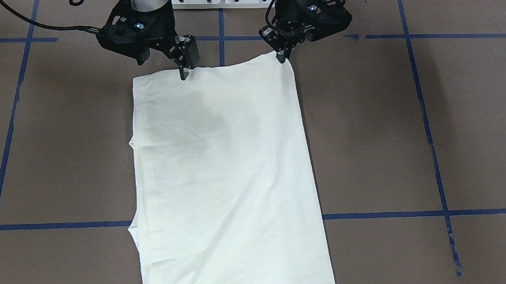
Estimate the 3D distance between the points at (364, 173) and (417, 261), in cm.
18.1
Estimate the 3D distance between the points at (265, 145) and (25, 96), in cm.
47.6
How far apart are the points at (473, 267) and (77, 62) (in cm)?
84.4
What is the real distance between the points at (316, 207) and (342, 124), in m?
0.186
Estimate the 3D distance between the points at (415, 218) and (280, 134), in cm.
28.9
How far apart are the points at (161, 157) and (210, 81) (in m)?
0.181
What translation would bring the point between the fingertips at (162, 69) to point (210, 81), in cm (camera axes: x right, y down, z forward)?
8.7, 1.7, 2.9
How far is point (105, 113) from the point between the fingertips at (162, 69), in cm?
14.3
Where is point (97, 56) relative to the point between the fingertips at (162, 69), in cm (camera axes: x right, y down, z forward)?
-14.7, -4.0, 6.8
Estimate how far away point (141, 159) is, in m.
0.857
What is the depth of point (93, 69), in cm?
95.8
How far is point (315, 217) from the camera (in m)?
0.824
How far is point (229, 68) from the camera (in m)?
0.946
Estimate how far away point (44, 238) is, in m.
0.807
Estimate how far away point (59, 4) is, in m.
1.013
